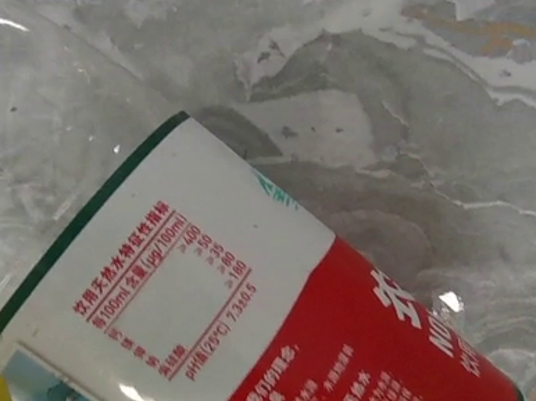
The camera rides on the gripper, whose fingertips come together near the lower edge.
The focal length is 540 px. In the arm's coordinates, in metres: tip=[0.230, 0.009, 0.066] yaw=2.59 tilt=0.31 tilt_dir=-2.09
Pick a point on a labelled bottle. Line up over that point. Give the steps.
Labelled bottle: at (42, 217)
Spot straight below the gripper: (277, 395)
Error right in the image ≈ -0.062 m
Error up in the image ≈ 0.023 m
Image right, in the arm's axes = (cos(yaw), sin(yaw)) = (cos(2.59), sin(2.59)) = (-0.852, 0.524)
Image up, in the arm's axes = (-sin(yaw), cos(yaw)) = (-0.524, -0.852)
Move = error right × image right + error up × image up = -0.062 × (-0.852, 0.524) + 0.023 × (-0.524, -0.852) = (0.041, -0.052) m
Target = tip + move = (0.230, 0.009) + (0.041, -0.052) = (0.271, -0.043) m
Distance to move = √(0.041² + (-0.052)²) = 0.066 m
Lined up already (within 0.02 m)? 0.066 ≥ 0.02, so no
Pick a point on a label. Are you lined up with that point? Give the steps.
Label: at (196, 329)
Spot straight below the gripper: (277, 395)
Error right in the image ≈ -0.013 m
Error up in the image ≈ 0.014 m
Image right, in the arm's axes = (cos(yaw), sin(yaw)) = (cos(2.59), sin(2.59)) = (-0.852, 0.524)
Image up, in the arm's axes = (-sin(yaw), cos(yaw)) = (-0.524, -0.852)
Move = error right × image right + error up × image up = -0.013 × (-0.852, 0.524) + 0.014 × (-0.524, -0.852) = (0.004, -0.019) m
Target = tip + move = (0.230, 0.009) + (0.004, -0.019) = (0.234, -0.010) m
Distance to move = √(0.004² + (-0.019)²) = 0.019 m
Lined up (within 0.02 m)? 0.019 < 0.02, so yes
